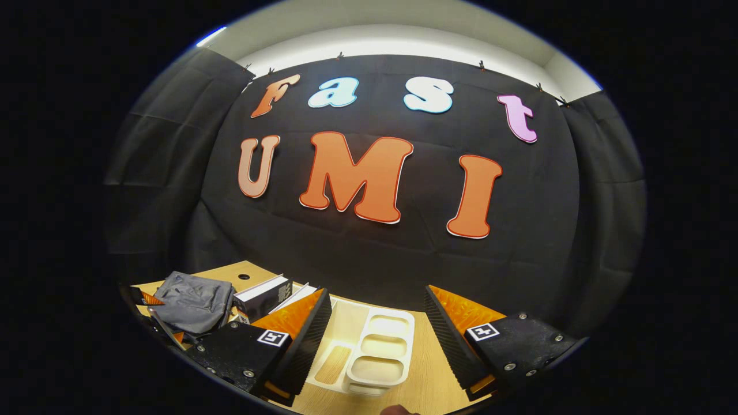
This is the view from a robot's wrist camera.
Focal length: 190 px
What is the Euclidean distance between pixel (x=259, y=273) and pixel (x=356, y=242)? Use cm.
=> 52.9 centimeters.
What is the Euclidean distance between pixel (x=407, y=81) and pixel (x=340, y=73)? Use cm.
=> 31.1 centimeters.
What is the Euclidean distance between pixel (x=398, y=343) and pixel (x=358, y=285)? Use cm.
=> 39.6 centimeters.
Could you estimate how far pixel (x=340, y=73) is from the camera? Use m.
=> 0.595 meters.
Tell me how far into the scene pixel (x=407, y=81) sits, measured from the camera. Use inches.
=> 21.3 inches.
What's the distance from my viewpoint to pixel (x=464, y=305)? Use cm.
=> 10.1 centimeters.
